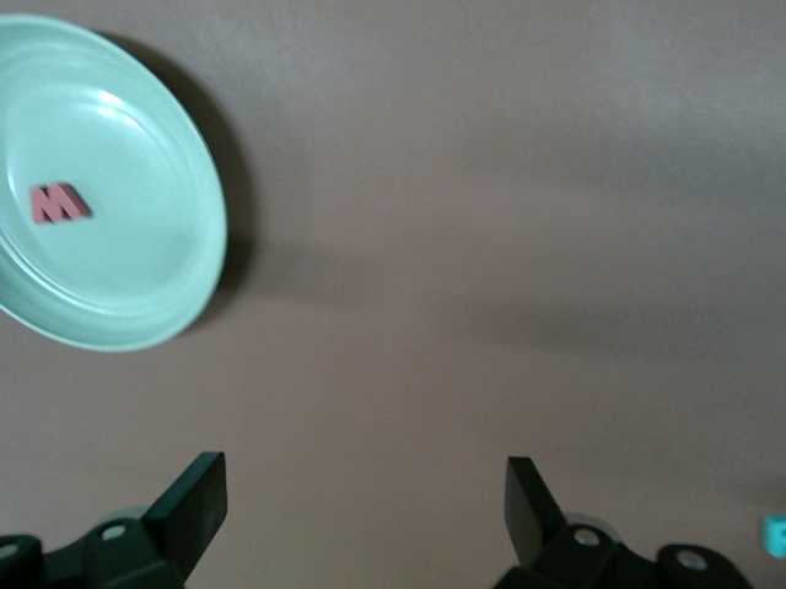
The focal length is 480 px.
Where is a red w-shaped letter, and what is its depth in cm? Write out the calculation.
Position in the image: (55, 201)
Edges: (32, 206), (81, 198)
Size in the image = sqrt((81 - 32)^2 + (206 - 198)^2) = 50 px
Real size ≈ 3.3 cm
Distance = focal length * real size / size in the image = 480 * 3.3 / 50 = 31.7 cm
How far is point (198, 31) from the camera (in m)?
0.266
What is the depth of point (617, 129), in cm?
26.4
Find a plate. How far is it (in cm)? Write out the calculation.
Position in the image: (116, 276)
Edges: (113, 44), (113, 350)
Size in the image = 350 - 44 = 306 px
Real size ≈ 19.1 cm
Distance = focal length * real size / size in the image = 480 * 19.1 / 306 = 30.0 cm
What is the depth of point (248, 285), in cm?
32.3
